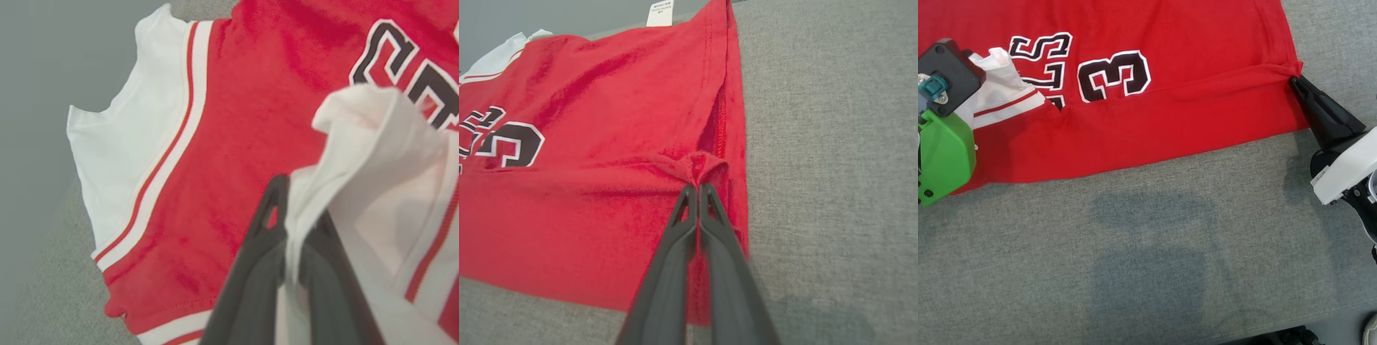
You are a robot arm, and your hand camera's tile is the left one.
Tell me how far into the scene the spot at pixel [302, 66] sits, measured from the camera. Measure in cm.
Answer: around 17.2 cm
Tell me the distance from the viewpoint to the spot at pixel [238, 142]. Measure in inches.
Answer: around 7.2 in
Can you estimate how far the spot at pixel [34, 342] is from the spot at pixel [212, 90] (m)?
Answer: around 0.224 m
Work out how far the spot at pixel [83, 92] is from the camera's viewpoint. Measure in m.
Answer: around 0.532 m
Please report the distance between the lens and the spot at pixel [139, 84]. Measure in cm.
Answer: around 24.8 cm
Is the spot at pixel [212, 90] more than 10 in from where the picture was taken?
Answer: no
